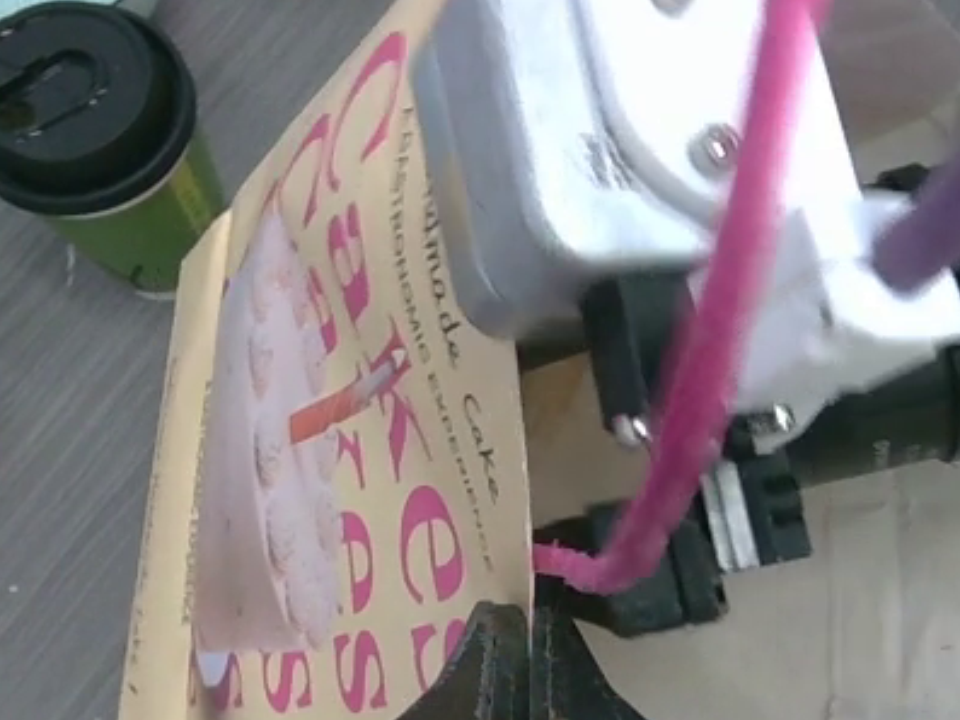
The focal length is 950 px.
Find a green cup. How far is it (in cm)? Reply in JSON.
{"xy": [73, 102], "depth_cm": 34.7}
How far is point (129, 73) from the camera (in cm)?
34.8
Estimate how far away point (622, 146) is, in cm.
10.2
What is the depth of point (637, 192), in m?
0.103
